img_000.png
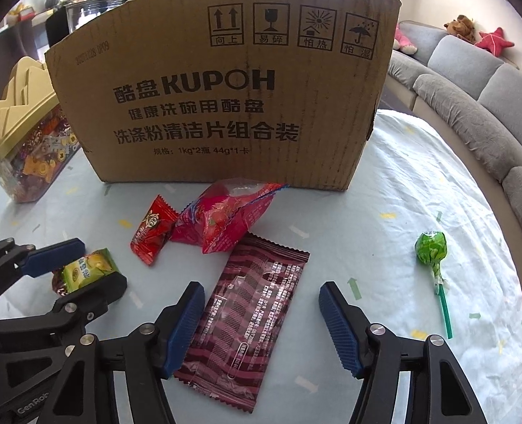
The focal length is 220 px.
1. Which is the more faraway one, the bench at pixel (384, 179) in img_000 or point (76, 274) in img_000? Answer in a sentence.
The bench at pixel (384, 179) in img_000 is the more distant one.
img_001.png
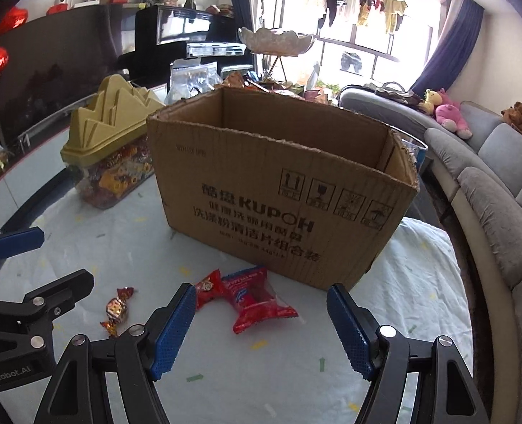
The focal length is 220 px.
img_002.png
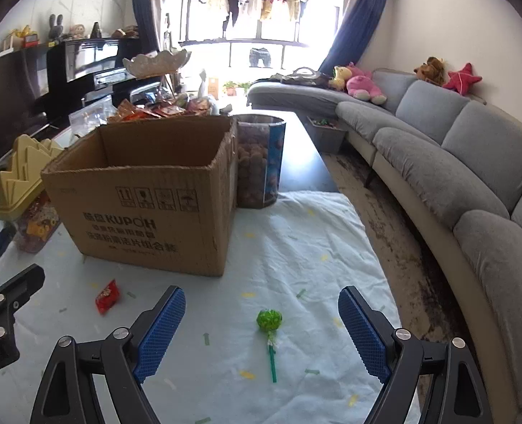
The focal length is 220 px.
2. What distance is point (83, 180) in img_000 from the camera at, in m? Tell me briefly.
Roughly 0.190 m.
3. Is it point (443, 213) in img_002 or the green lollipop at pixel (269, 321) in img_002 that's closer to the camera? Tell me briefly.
Closer: the green lollipop at pixel (269, 321) in img_002
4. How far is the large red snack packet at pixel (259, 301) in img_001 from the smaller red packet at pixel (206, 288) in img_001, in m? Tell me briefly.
Approximately 0.054 m.
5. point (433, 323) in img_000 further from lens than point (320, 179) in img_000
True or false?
false
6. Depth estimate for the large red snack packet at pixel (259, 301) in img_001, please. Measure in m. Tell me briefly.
Somewhere near 0.177 m.
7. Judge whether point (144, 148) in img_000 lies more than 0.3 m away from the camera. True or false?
false
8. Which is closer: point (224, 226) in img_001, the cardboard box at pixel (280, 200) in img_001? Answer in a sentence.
It's the cardboard box at pixel (280, 200) in img_001.
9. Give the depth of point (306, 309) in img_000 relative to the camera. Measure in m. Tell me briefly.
Approximately 0.113 m.
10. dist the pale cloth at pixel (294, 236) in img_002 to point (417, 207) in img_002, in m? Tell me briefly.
Roughly 0.748 m.
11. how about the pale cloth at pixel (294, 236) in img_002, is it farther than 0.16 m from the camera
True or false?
true
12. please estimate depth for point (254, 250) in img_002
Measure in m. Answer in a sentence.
It's 0.298 m away.
